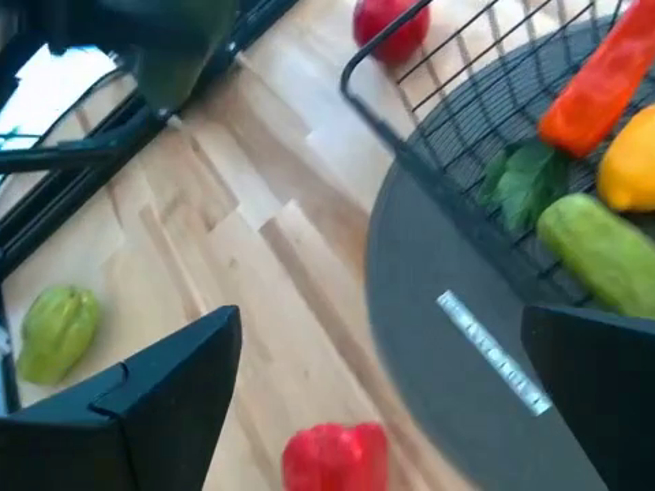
from the fingertips to the red pepper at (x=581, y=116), what's the x, y, z offset in centimeters? axes are x forward, y left, z up.

(17.1, -14.2, 10.2)

